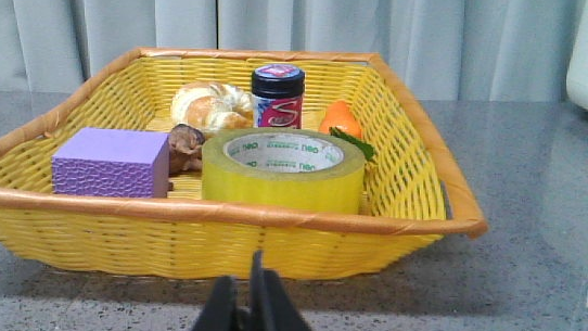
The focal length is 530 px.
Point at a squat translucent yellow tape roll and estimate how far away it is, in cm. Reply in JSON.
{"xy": [264, 176], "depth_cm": 32.0}
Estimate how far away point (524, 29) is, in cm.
69.2
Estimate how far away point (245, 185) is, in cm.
32.1
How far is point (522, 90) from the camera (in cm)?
72.3
